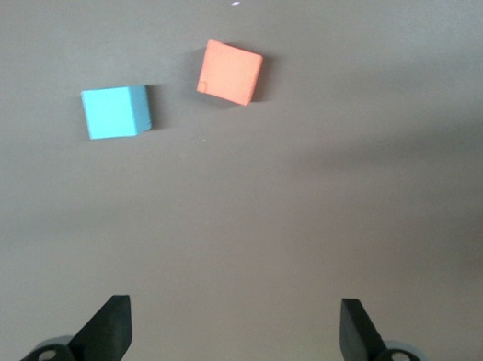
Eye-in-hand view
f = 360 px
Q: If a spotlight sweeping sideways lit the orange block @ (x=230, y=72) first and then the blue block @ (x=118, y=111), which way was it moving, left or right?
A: Left.
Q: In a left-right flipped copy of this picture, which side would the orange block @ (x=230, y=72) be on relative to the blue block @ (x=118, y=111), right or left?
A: Left.
